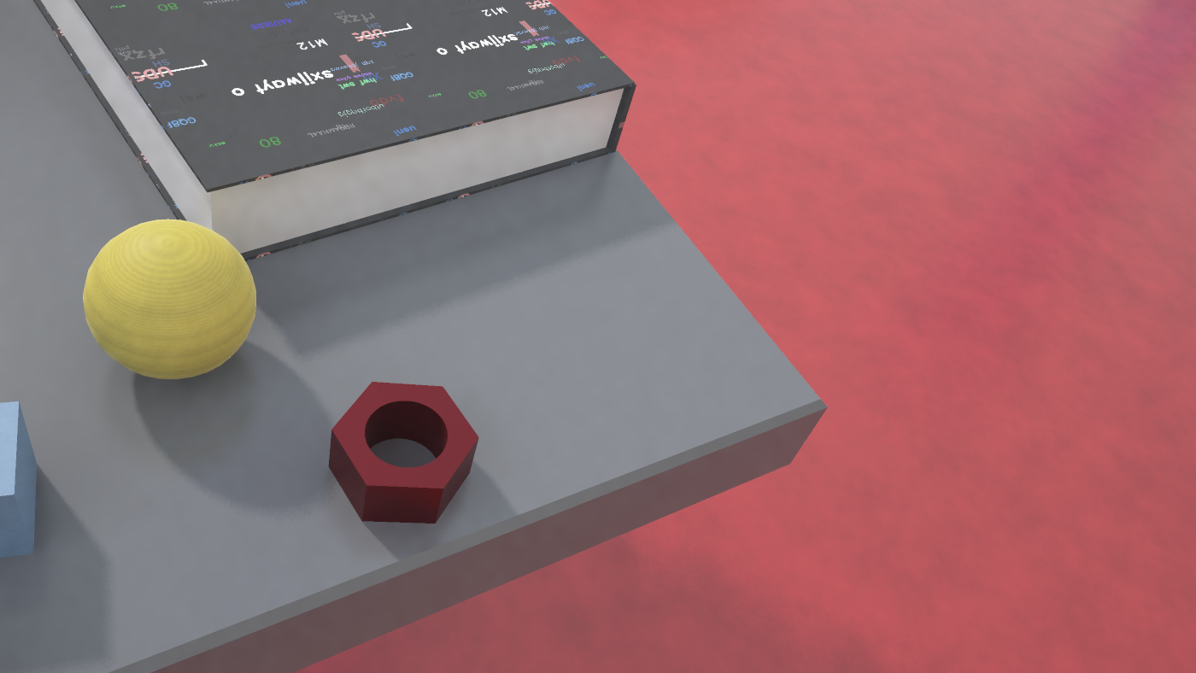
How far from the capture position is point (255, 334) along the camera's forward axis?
0.229 meters

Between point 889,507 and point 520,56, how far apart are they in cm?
94.4

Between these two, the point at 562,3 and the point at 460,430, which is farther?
the point at 562,3

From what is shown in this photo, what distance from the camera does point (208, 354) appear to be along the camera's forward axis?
0.203 metres

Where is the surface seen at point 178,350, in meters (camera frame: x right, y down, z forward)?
(-0.082, 0.003, 0.198)

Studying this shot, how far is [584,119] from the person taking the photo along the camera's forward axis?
290 millimetres

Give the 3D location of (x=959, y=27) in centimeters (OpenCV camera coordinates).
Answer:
(70.6, -60.3, 196.9)

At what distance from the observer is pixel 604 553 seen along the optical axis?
3.258ft

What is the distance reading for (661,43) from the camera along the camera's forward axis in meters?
1.659

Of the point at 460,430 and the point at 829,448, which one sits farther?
the point at 829,448

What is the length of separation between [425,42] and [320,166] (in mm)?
59

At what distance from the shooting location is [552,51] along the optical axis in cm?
28.9

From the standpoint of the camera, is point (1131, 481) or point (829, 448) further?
point (1131, 481)

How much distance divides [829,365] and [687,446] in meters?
1.044

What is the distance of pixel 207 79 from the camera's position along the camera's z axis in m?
0.245

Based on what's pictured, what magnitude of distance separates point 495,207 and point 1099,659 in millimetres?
1021

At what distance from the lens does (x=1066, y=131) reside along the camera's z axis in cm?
179.3
